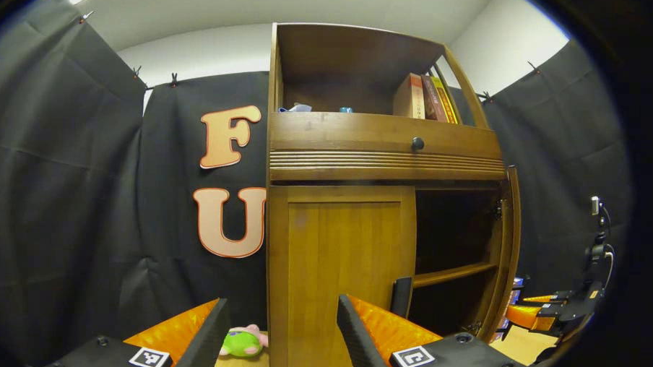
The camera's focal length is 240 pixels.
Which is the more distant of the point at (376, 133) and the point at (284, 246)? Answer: The point at (376, 133).
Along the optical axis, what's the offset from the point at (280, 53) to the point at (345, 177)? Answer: Approximately -30.0 centimetres.
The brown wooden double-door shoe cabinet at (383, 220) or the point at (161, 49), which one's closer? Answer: The brown wooden double-door shoe cabinet at (383, 220).
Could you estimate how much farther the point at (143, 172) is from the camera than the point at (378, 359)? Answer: Approximately 69.7 centimetres.
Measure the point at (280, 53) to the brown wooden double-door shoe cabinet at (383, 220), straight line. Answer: Approximately 72.6 centimetres.
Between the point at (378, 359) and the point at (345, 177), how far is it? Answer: Approximately 35.4 centimetres.
